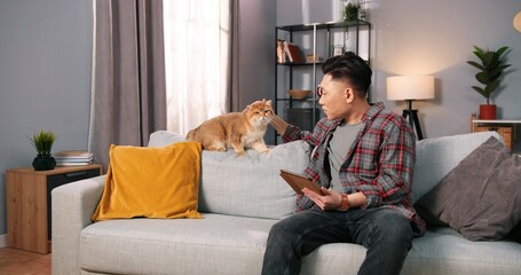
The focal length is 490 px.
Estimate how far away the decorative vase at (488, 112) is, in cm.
464.1
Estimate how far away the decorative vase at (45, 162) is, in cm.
297.3
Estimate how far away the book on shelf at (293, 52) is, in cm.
555.5
